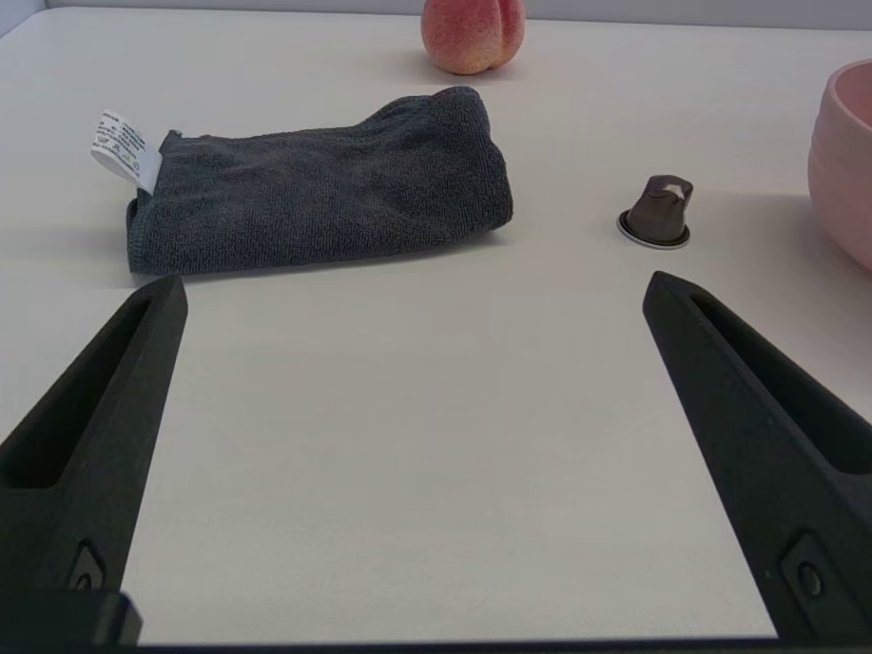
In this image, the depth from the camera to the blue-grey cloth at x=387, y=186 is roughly 0.304 m.
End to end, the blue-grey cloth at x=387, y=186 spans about 0.180 m.
